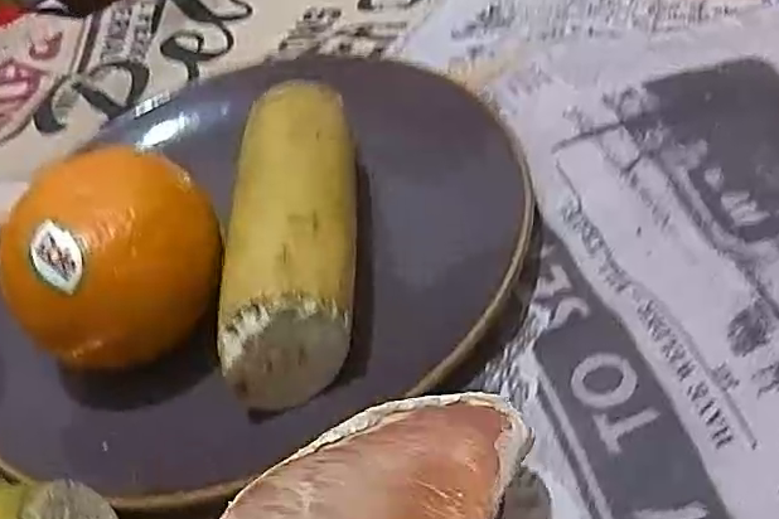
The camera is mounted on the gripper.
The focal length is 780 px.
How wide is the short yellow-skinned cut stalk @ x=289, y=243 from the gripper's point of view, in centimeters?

About 3.6cm

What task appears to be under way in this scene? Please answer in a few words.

Arranging produce on a plate

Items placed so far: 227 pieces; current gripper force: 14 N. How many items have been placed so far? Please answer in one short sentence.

So far, 227 pieces have been placed.

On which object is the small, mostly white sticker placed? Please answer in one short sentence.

The sticker is on the round orange fruit.

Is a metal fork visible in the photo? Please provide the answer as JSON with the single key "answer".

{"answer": "no"}

